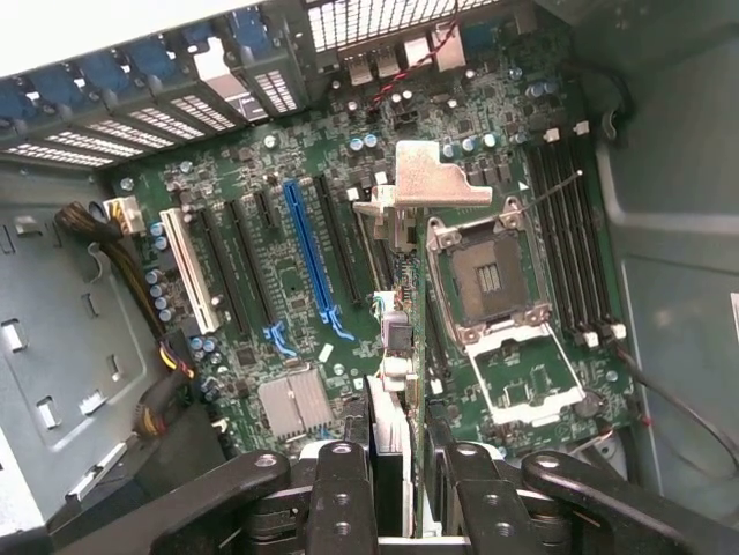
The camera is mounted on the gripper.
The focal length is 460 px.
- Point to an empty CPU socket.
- (492, 279)
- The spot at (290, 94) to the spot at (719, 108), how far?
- Roughly 8.4 in.
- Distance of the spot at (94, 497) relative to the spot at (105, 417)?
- Roughly 1.9 in.
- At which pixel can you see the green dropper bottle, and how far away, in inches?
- I can't spot any green dropper bottle.
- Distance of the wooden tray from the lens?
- The camera can't see the wooden tray from here.
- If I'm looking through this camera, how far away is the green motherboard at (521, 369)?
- Roughly 13.3 in.
